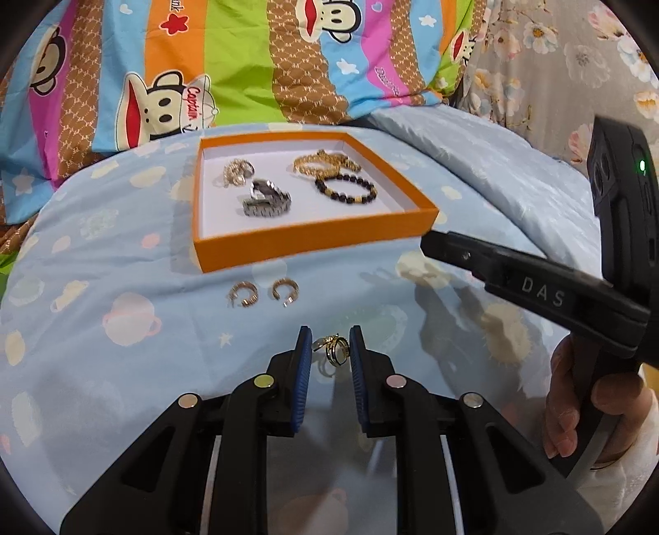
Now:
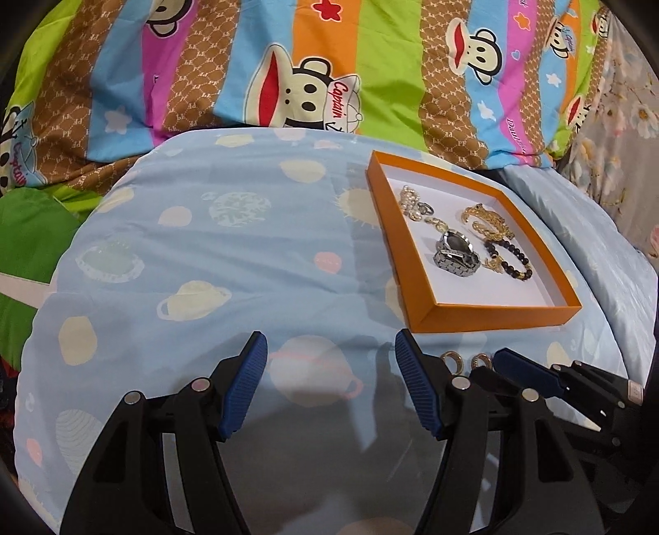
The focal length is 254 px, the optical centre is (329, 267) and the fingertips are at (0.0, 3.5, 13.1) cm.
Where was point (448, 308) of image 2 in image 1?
[211, 242]
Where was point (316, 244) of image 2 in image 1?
[144, 230]
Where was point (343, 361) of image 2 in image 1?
[149, 307]
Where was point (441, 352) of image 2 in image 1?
[232, 285]
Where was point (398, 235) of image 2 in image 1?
[196, 201]
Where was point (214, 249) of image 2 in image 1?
[81, 257]
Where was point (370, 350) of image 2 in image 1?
[170, 294]
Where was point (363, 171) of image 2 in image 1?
[196, 160]
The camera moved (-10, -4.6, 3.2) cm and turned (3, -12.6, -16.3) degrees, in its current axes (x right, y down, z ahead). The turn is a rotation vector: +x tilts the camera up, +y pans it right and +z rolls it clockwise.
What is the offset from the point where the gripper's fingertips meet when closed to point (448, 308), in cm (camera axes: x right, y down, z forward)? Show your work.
Same point in image 1: (211, 242)
Lens distortion: too large to triangulate
Estimated depth ~ 12.7 cm
Right of the camera ~ 6.5 cm
Down from the camera ~ 2.3 cm
Offset = (right, down, depth) - fingertips = (6.5, 2.3, 12.7) - (0.0, 3.5, 13.1) = (6.5, -1.2, -0.4) cm
Between the fingers? no
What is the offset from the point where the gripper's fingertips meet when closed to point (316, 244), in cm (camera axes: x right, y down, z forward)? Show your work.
Same point in image 1: (144, 230)
Lens distortion: too large to triangulate
Estimated depth ~ 18.5 cm
Right of the camera = (x - centre x) * depth / focal length = (316 - 329) * 18.5 / 254 = -0.9 cm
Down from the camera = (y - centre y) * depth / focal length = (244 - 267) * 18.5 / 254 = -1.7 cm
Offset = (right, down, depth) - fingertips = (-0.9, -1.7, 18.5) - (0.0, 3.5, 13.1) = (-0.9, -5.2, 5.4) cm
Between the fingers? no
